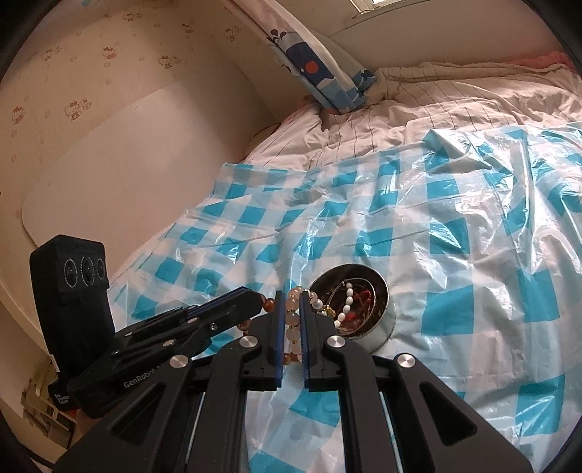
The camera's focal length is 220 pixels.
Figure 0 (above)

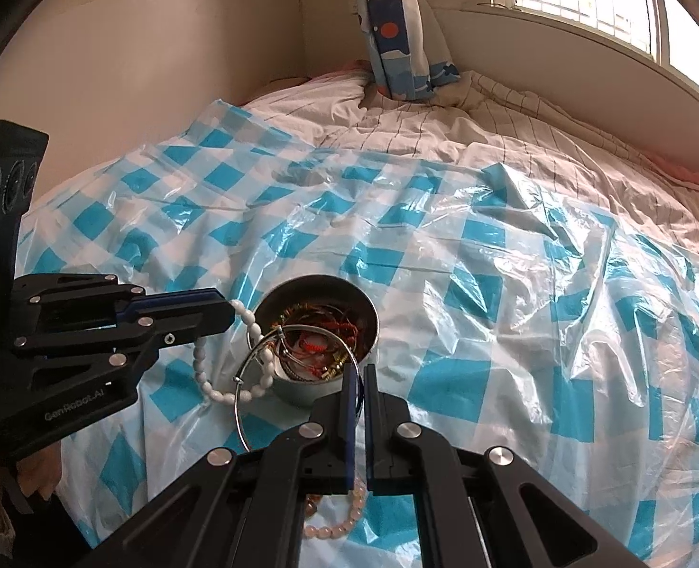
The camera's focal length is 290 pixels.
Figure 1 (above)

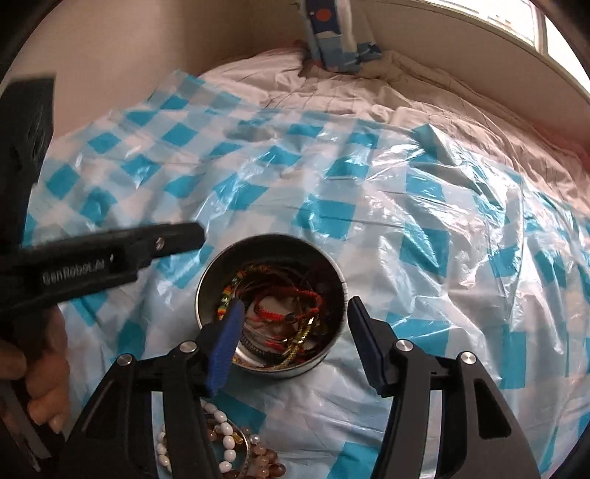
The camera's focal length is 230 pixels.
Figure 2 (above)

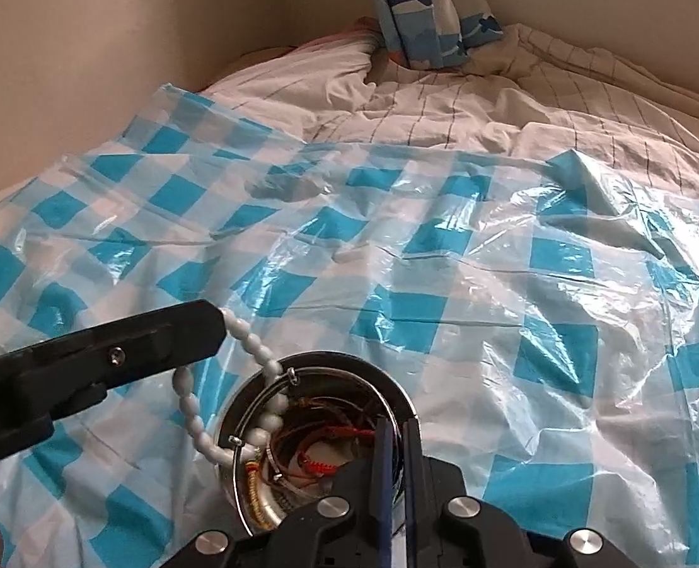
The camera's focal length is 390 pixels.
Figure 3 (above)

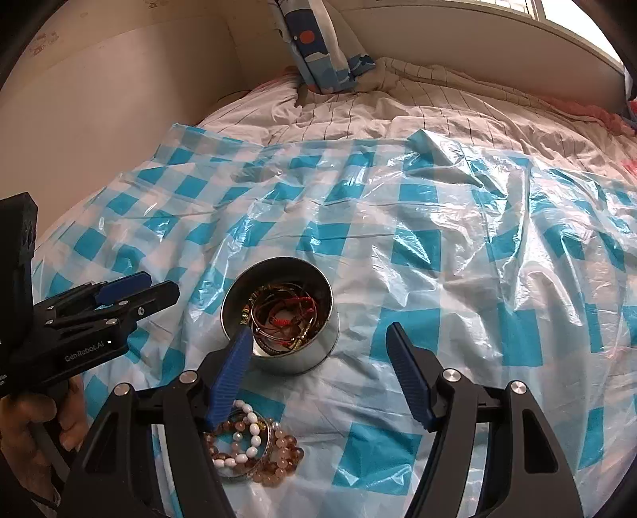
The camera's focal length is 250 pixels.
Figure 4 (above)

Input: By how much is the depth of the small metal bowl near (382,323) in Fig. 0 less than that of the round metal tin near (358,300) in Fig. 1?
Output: 0.040 meters
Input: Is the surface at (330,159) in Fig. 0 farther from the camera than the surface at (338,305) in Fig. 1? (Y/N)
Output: Y
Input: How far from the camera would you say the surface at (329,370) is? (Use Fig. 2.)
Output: 0.144 meters
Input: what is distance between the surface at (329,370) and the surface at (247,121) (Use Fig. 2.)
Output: 0.463 meters
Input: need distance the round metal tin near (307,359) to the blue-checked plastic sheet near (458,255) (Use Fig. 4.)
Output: 0.189 meters
